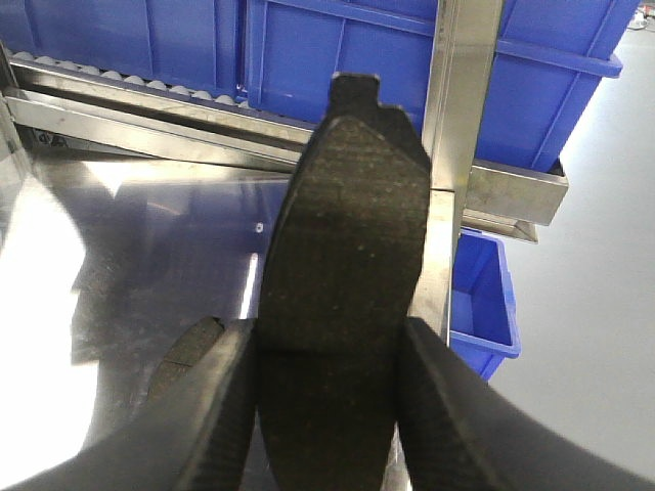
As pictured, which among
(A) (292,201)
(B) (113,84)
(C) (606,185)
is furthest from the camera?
(C) (606,185)

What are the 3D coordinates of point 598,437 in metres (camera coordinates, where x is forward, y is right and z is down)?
(1.264, 0.662, 0.509)

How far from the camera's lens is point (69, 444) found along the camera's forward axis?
36.4cm

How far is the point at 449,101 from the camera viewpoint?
1.884ft

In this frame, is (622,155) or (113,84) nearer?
(113,84)

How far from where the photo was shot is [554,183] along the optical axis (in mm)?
666

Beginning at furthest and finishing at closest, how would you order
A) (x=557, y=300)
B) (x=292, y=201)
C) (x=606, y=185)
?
(x=606, y=185)
(x=557, y=300)
(x=292, y=201)

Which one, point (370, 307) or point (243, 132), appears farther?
point (243, 132)

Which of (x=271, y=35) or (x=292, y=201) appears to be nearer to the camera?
(x=292, y=201)

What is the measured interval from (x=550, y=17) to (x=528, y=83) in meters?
0.078

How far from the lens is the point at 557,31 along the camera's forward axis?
23.51 inches

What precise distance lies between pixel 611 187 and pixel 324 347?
2399mm

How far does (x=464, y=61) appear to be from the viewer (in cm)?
54.3

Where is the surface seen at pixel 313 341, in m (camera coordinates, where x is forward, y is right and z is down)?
(0.117, -0.003, 0.025)

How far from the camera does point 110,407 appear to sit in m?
0.389

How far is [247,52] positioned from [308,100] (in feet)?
0.341

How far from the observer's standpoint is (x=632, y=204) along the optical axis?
208.6 centimetres

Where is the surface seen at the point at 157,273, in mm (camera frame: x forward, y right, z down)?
(510, -172, 43)

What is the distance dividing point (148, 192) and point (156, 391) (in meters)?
0.307

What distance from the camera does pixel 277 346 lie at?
11.7cm

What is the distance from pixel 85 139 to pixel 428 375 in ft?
2.374

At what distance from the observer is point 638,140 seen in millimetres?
2527

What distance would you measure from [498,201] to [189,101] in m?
0.442
